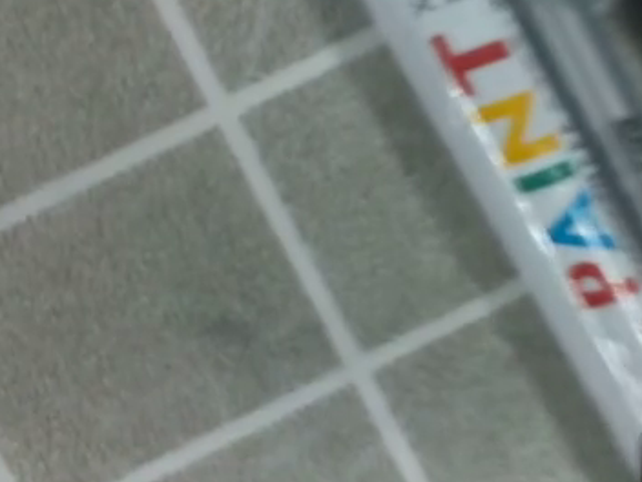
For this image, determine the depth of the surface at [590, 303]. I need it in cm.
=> 13.9
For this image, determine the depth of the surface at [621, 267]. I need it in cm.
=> 13.8
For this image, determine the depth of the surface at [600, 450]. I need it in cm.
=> 15.2
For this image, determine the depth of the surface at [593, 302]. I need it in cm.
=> 13.9
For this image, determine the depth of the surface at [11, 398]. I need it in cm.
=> 14.3
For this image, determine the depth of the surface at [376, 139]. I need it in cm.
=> 14.2
